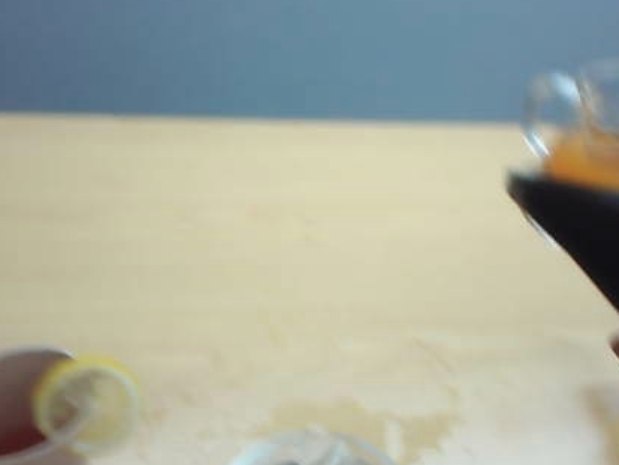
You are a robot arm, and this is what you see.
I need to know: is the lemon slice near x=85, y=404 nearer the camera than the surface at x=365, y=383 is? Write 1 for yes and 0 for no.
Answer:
1
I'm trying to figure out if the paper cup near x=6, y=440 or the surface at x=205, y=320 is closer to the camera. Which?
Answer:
paper cup near x=6, y=440
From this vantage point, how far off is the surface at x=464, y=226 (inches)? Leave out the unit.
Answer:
26.7
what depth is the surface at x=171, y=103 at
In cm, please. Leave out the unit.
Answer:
78.4
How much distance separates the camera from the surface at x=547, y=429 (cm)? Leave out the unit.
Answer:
48.4
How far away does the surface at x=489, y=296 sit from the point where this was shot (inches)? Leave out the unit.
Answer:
23.4
